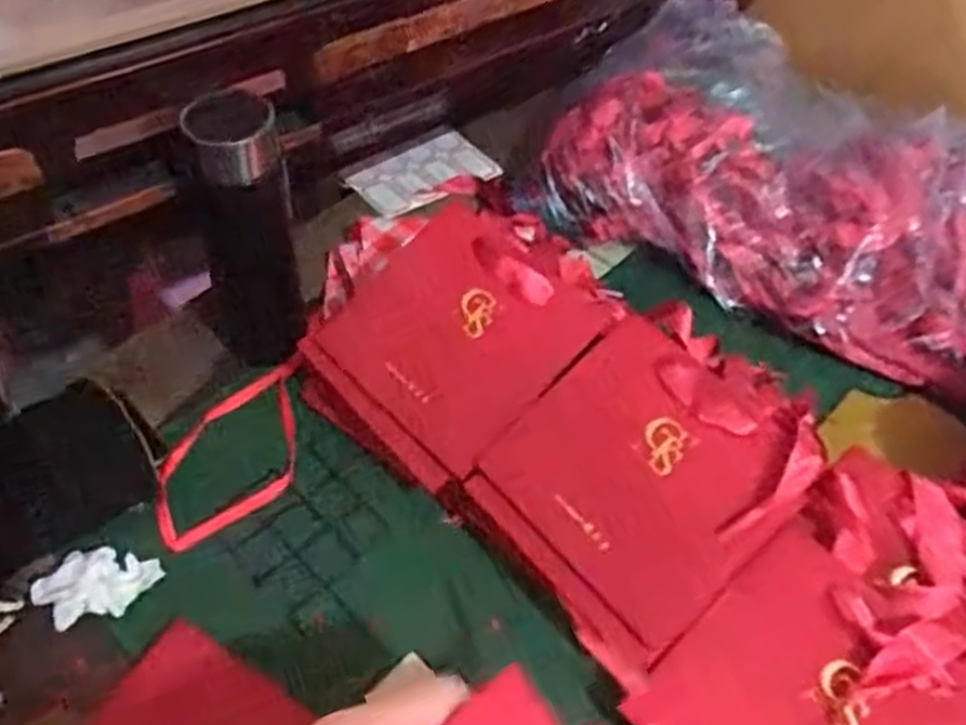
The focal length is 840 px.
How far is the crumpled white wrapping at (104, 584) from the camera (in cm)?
50.9
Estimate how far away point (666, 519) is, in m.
0.489
